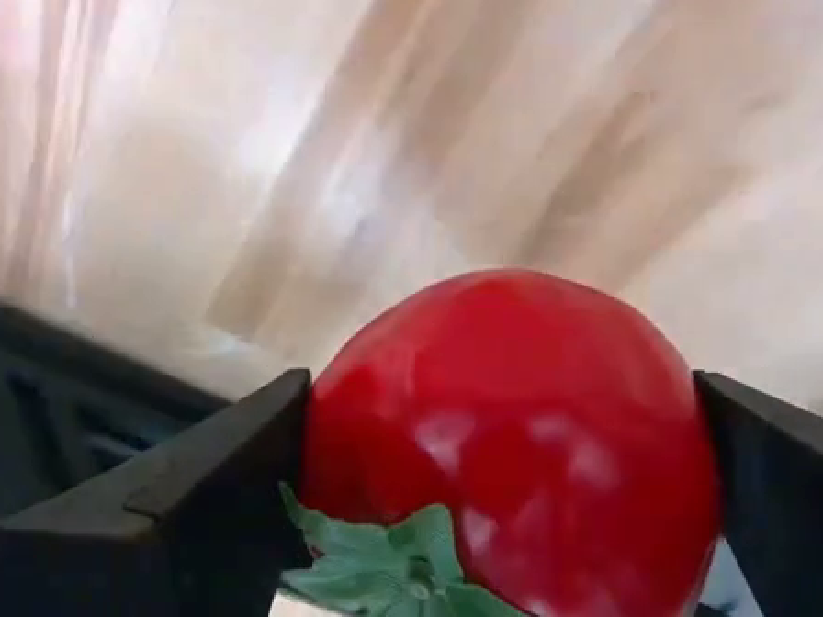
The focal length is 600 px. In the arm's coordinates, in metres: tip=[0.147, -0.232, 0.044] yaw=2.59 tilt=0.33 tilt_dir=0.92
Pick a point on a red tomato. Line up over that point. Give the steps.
Red tomato: pixel (511, 437)
Where the gripper would land: (496, 227)
Gap right in the picture ~ -0.001 m
Gap up in the picture ~ 0.021 m (measured in the arm's xy plane; from this camera angle, the point appears below the landing spot)
Picture right, in the arm's axes = (cos(yaw), sin(yaw)) = (cos(2.59), sin(2.59)) = (-0.852, 0.524)
Picture up, in the arm's axes = (-sin(yaw), cos(yaw)) = (-0.524, -0.852)
Move = gap right * picture right + gap up * picture up = -0.001 * (-0.852, 0.524) + 0.021 * (-0.524, -0.852) = (-0.010, -0.018) m
Goal = tip + move = (0.147, -0.232) + (-0.010, -0.018) = (0.137, -0.250) m
Length of the move = sqrt((-0.010)**2 + (-0.018)**2) = 0.021 m
Lined up already (within 0.02 m)? 0.021 >= 0.02, so no
